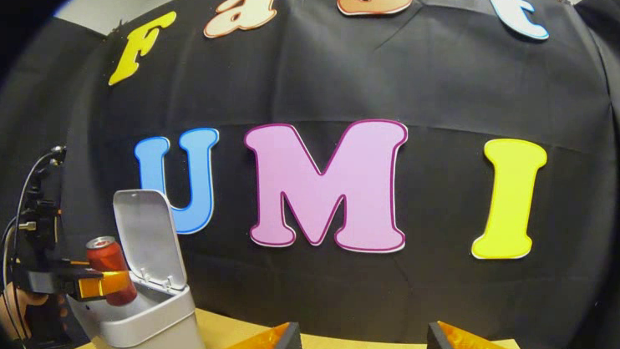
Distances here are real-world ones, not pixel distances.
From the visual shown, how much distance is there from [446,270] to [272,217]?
44.4cm

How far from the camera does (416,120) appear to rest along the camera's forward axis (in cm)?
54.5

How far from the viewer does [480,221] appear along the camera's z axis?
1.660 feet

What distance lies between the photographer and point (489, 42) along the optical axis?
1.675 ft

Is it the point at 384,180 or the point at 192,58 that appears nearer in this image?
the point at 384,180

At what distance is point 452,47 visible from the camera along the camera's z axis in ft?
1.76

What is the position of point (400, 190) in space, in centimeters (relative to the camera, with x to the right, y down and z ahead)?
(19.4, 3.7, 55.1)

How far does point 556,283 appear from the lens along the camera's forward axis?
44.1cm

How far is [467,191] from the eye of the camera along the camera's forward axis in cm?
51.3

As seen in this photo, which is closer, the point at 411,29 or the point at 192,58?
the point at 411,29

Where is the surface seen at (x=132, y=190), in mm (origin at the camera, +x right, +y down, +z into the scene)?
(-344, 17, 431)

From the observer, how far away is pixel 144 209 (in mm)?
430

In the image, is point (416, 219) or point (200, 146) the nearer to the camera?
point (416, 219)

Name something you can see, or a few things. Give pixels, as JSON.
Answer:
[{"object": "cable", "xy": [20, 199]}, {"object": "can", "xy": [106, 261]}]

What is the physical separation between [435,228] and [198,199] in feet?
2.00

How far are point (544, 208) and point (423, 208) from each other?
12.87 inches

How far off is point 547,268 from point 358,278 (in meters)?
0.53

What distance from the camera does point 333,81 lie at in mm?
603
